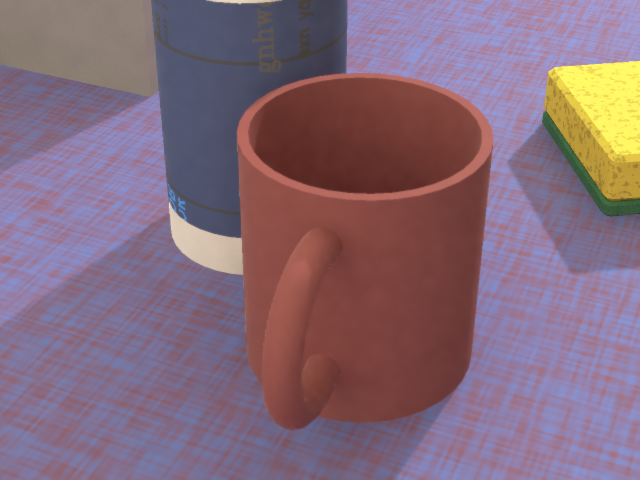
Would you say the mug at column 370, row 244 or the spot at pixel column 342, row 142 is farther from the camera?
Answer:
the spot at pixel column 342, row 142
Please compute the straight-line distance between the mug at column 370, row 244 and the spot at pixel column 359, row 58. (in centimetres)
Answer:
24.2 cm
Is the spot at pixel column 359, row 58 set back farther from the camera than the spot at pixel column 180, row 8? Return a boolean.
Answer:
true
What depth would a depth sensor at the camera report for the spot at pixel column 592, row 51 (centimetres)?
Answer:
52.5 cm
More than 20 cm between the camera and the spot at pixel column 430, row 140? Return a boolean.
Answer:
true
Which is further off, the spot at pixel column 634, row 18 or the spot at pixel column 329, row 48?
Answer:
the spot at pixel column 634, row 18
